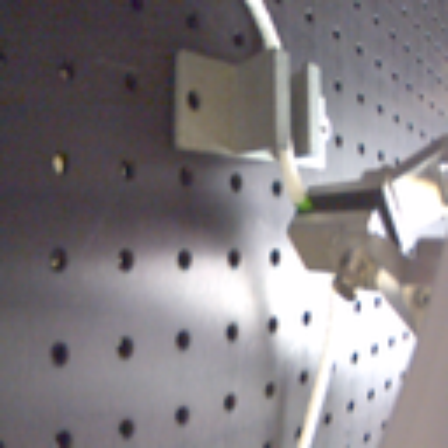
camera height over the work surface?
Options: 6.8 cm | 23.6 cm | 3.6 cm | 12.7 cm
12.7 cm
